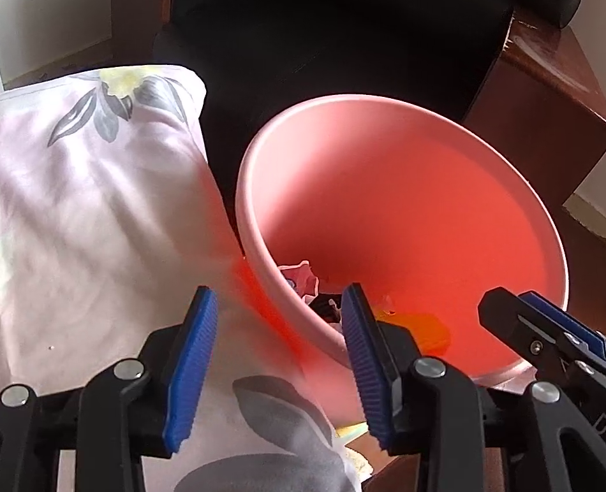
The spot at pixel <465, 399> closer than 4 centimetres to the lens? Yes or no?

No

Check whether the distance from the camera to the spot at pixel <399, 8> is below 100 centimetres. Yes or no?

Yes

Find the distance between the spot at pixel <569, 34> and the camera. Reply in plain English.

It's roughly 66.5 centimetres from the lens.

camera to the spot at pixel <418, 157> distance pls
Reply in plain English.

Depth: 31.4 centimetres.

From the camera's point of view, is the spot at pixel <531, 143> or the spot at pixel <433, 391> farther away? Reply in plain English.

The spot at pixel <531, 143> sits farther back.

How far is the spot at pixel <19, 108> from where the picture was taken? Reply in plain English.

22.8 centimetres.

